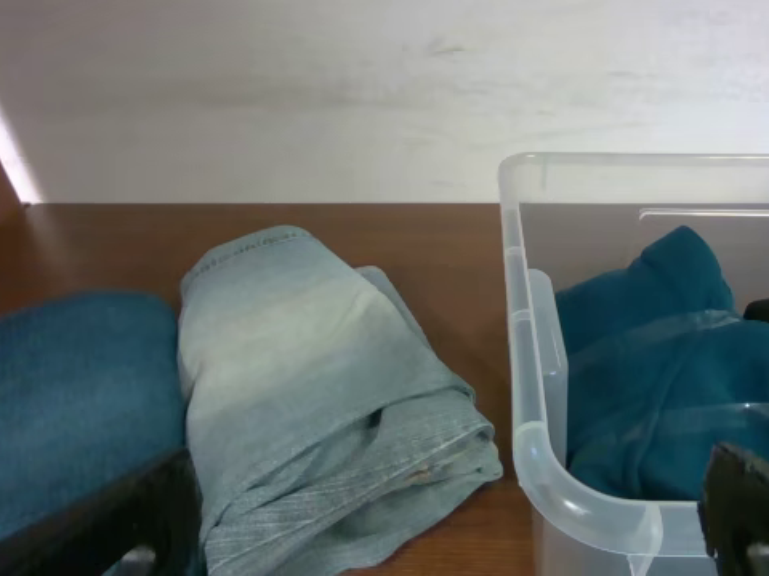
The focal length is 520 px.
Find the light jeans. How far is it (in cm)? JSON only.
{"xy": [342, 432], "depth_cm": 26.0}
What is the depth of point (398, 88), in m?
0.56
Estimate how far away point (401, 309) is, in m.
0.36
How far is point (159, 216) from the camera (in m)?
0.60
